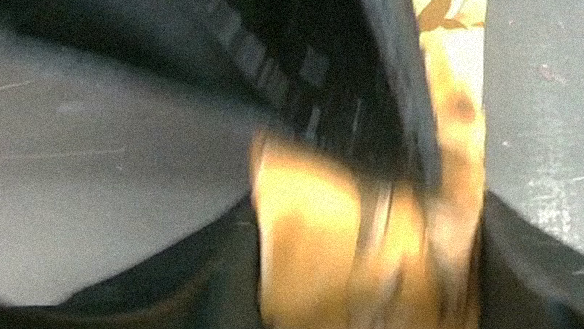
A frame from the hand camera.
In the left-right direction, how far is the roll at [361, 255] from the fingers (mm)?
left by 2 mm
